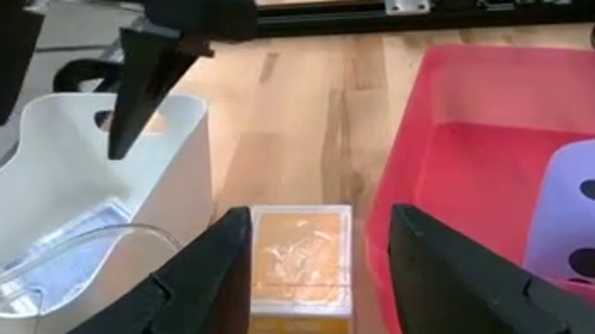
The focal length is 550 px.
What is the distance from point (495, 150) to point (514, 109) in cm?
4.4

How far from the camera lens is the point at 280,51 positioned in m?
0.63

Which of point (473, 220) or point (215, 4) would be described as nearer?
point (215, 4)

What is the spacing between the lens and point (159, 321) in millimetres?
63

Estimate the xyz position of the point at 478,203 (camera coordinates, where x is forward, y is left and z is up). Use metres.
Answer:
(0.386, -0.123, -0.024)

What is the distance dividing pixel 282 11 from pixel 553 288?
2.188 feet

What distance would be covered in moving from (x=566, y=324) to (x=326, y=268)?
0.26 meters

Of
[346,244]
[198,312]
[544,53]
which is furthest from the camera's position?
[544,53]

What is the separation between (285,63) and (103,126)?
0.816 feet

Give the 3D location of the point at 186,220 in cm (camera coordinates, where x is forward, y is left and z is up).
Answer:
(34.1, 6.9, -3.3)

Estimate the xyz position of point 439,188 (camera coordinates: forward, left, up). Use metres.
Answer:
(0.403, -0.101, -0.015)

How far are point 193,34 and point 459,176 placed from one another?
0.24 metres

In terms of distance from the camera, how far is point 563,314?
0.07 meters

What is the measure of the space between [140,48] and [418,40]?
0.43 metres

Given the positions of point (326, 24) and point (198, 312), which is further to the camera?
point (326, 24)

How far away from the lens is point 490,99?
0.46 meters

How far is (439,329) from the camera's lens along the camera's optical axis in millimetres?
84

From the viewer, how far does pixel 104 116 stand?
1.350ft

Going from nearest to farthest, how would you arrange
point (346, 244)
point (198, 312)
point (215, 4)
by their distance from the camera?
1. point (198, 312)
2. point (215, 4)
3. point (346, 244)

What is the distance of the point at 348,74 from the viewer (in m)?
0.57

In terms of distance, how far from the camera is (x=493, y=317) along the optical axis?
68 millimetres

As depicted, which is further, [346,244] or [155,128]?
[155,128]

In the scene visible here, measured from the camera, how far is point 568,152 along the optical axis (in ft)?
0.93
